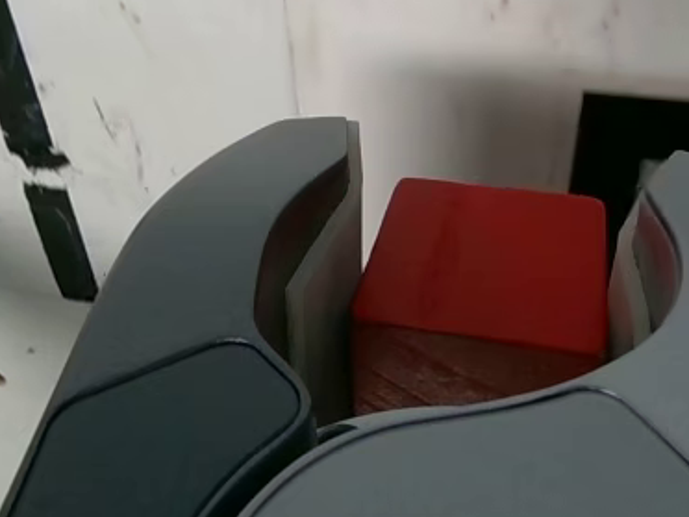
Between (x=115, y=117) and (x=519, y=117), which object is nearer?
(x=519, y=117)

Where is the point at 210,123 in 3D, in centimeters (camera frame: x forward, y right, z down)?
(21.8, -4.1, -4.1)

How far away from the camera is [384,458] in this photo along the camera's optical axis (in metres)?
0.063

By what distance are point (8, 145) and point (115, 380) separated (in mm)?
205

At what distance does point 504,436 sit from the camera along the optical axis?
0.208 ft

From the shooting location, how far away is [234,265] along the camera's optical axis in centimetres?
8.6

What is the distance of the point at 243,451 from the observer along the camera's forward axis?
0.220 feet

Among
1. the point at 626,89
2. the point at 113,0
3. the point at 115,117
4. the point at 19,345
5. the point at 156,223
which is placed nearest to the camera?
the point at 156,223

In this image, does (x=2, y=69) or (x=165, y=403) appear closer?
(x=165, y=403)

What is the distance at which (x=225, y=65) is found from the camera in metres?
0.204

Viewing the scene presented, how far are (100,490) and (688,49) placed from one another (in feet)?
0.518

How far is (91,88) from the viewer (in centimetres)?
22.3

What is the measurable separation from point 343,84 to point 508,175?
52 millimetres

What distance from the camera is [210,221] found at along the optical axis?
0.094 meters

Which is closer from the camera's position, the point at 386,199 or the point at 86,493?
the point at 86,493

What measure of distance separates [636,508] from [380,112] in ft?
0.507

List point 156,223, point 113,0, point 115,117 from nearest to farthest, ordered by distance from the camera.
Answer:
point 156,223, point 113,0, point 115,117

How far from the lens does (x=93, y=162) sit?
0.797ft

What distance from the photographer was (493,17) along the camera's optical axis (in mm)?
174

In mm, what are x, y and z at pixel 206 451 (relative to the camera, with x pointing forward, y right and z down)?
(67, -13, 18)

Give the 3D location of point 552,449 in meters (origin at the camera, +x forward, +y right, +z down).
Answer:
(0.062, 0.018, 0.016)

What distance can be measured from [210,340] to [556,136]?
0.137 m

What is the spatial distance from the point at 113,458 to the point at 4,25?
0.638ft
